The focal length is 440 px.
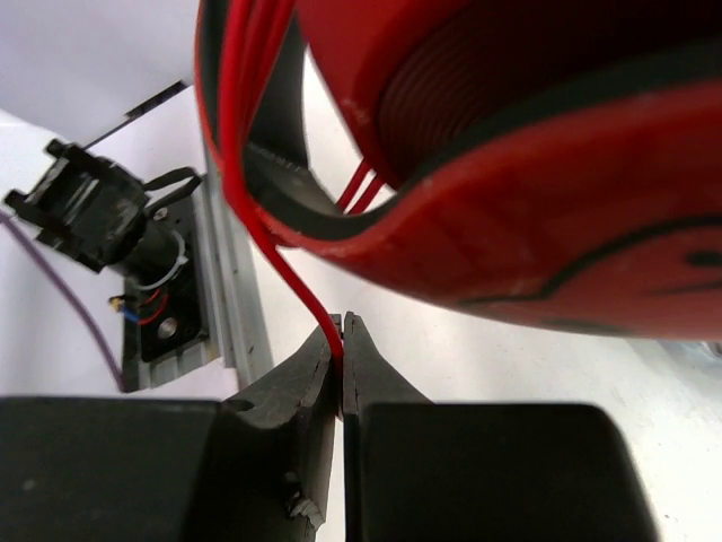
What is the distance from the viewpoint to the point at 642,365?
0.850ft

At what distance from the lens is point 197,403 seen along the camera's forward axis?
0.035m

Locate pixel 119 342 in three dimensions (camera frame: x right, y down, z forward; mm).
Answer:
(-241, 64, 436)

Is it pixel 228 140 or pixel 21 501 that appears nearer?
pixel 21 501

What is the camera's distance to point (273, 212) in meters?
0.079

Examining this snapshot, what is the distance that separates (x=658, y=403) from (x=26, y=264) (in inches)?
26.90

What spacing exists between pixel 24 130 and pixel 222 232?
0.193 metres

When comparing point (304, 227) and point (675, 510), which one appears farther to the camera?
point (675, 510)

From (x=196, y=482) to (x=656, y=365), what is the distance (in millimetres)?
294

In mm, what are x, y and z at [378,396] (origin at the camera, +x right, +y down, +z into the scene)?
(3, 22, 81)

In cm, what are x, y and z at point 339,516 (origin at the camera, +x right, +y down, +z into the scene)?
(-0.5, 5.6, 10.3)

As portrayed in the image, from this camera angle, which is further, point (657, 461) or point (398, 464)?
point (657, 461)

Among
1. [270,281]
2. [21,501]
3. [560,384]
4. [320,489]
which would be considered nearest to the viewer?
[21,501]

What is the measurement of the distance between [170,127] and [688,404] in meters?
0.614

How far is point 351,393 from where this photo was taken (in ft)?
0.270

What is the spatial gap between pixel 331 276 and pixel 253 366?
0.324 feet

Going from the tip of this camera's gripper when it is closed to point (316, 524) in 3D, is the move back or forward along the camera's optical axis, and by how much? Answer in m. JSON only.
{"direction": "back", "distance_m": 0.068}

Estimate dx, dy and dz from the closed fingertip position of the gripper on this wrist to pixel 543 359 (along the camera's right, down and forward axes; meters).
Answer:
(0.123, 0.036, 0.132)

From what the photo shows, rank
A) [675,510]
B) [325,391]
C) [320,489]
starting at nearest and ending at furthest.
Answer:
[320,489] < [325,391] < [675,510]

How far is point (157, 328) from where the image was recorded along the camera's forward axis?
0.413m

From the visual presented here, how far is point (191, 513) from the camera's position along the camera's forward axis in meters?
0.030

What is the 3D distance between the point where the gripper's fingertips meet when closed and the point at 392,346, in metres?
0.180

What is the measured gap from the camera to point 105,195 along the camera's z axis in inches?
13.50

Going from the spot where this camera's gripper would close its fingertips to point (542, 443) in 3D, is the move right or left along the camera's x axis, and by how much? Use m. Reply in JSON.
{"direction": "right", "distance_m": 0.020}

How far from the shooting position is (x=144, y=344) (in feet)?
1.348

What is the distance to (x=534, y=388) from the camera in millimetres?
275

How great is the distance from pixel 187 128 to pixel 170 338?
300 mm
